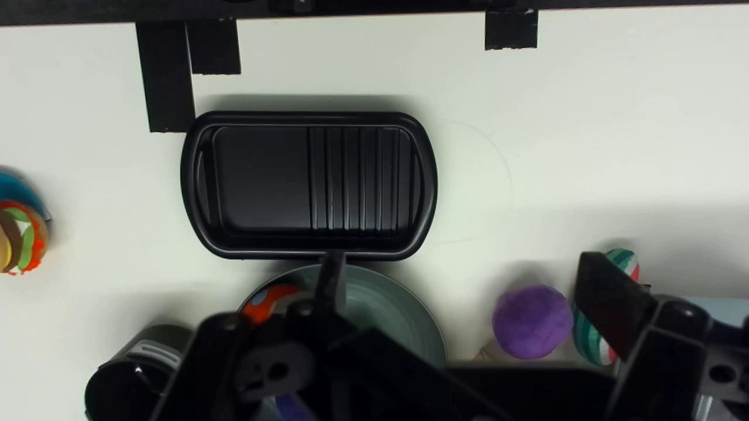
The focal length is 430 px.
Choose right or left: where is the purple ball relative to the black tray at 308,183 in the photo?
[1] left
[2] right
[2] right

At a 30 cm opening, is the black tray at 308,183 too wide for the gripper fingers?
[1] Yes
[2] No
[2] No

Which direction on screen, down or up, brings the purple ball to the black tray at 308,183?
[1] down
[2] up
[2] up

